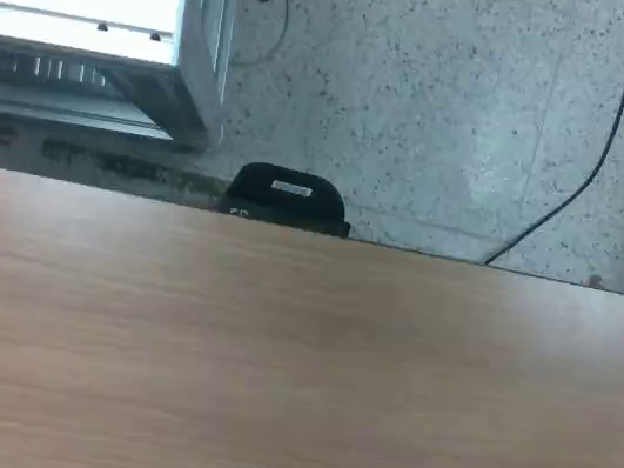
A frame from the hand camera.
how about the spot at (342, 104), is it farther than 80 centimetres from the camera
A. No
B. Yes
B
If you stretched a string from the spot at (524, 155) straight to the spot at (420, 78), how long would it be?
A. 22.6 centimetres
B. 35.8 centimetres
A
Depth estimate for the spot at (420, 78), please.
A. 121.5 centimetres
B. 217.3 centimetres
A
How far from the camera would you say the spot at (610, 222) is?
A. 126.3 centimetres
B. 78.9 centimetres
A
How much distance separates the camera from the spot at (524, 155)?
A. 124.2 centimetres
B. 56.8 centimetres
A
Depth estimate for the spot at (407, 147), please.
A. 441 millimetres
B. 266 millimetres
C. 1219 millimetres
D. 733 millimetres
C
